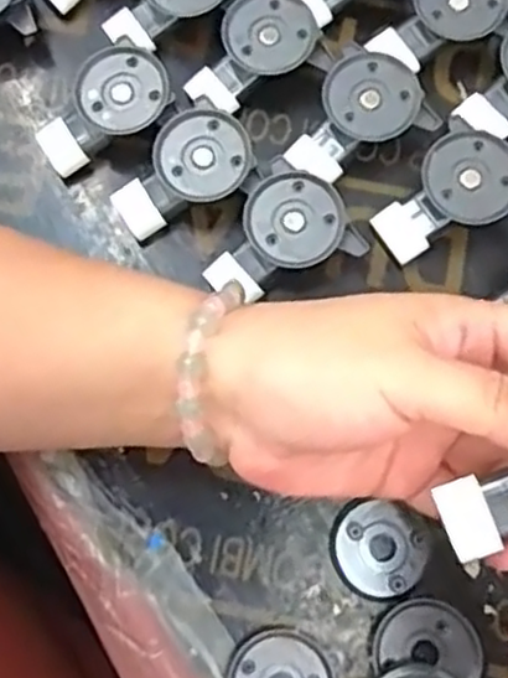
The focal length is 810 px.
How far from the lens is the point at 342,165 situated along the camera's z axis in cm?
37.7

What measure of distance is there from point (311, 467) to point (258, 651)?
0.100m

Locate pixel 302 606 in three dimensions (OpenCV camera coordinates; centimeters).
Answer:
(2.0, 11.2, 35.4)

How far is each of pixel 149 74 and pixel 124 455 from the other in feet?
0.567

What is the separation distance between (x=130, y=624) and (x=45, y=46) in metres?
0.274

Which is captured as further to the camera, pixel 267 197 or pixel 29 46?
pixel 29 46

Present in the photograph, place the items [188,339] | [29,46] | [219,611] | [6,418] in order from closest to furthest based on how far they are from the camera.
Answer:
[188,339]
[6,418]
[219,611]
[29,46]

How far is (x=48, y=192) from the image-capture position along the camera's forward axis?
0.383m

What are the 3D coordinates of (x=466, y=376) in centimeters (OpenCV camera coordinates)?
(6.8, 1.2, 26.3)

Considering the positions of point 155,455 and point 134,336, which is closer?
point 134,336

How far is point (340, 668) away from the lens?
348 millimetres

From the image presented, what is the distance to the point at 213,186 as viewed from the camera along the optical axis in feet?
1.178

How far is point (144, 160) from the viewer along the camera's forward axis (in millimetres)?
387

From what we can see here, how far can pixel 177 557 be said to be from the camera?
356 millimetres

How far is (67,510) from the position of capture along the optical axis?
0.356m

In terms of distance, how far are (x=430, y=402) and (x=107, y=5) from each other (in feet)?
0.866

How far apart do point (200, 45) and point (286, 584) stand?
0.833 ft

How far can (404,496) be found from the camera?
1.010 feet

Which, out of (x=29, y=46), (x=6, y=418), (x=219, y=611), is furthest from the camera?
(x=29, y=46)

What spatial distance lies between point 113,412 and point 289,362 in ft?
0.244

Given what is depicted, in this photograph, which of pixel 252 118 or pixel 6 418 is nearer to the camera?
pixel 6 418

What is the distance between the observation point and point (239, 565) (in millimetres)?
356

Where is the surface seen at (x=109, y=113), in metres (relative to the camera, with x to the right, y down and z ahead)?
(-0.066, -0.103, 0.364)
